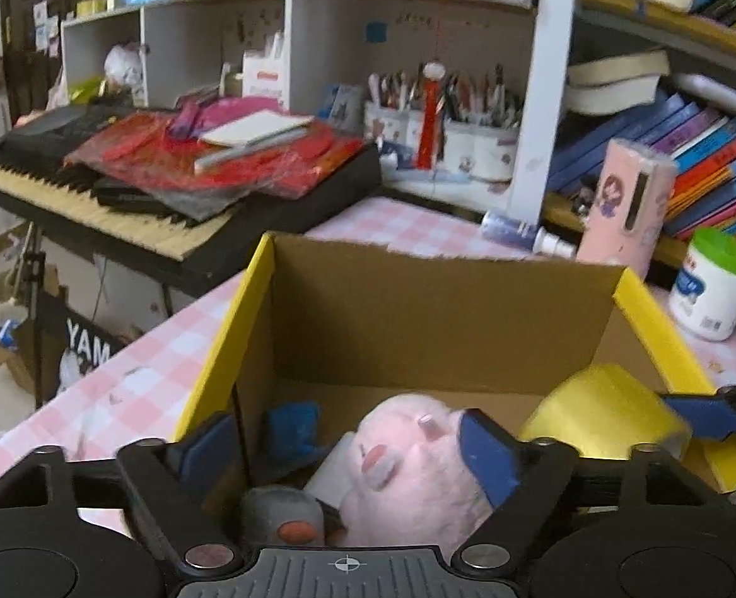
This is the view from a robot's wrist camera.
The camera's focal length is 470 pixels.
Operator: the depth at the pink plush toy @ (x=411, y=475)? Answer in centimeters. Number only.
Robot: 17.3
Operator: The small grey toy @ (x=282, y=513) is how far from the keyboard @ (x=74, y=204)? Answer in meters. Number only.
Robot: 0.577
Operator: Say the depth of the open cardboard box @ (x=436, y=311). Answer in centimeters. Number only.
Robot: 29.2
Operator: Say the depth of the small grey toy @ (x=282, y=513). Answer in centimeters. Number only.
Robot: 18.7
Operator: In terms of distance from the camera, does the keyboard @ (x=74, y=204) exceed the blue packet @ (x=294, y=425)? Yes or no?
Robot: yes
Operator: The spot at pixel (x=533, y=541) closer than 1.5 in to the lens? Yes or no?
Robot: no
